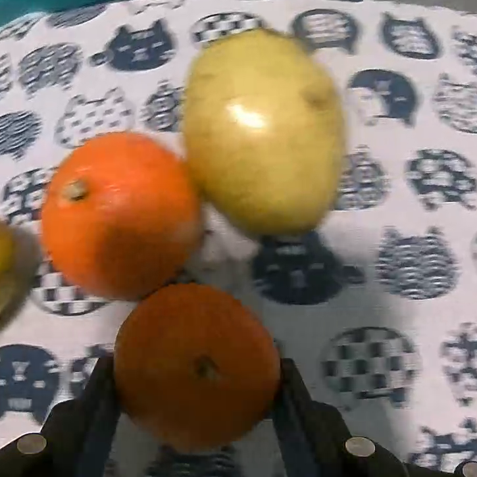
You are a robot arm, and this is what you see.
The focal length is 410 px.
From the image, the width of the small orange at (197,366) is estimated at 4.3 cm.
Between the yellow pear at (263,122) and the small orange at (197,366), the one lying at greater depth is the yellow pear.
The real-world distance between the yellow pear at (263,122) and the small orange at (197,366) is approximately 7.8 cm.
